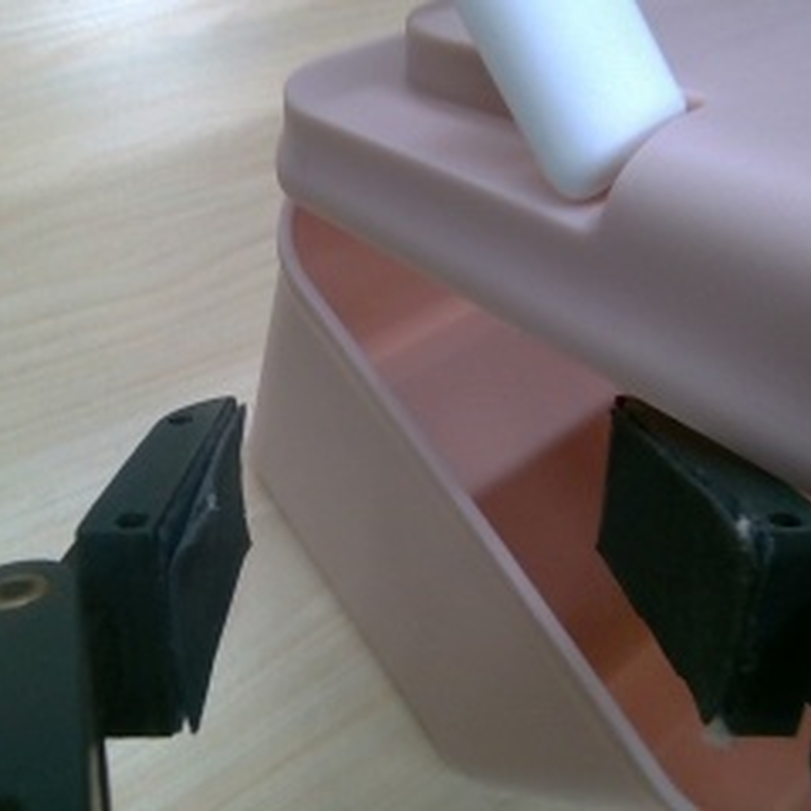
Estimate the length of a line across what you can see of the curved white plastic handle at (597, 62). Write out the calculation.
Actual span ≈ 1.7 cm
Opposite edges: (510, 106), (649, 36)
Span in the image = √((649 - 510)² + (106 - 36)²) = 156 px
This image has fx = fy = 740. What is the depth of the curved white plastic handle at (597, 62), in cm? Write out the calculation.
Distance = focal length × actual span / span in the image = 740 × 1.7 / 156 = 8.1 cm
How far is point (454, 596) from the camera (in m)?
0.157
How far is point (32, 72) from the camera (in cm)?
31.1
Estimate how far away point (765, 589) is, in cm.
6.9
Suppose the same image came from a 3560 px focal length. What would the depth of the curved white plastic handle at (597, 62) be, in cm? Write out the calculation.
Distance = focal length × actual span / span in the image = 3560 × 1.7 / 156 = 38.8 cm
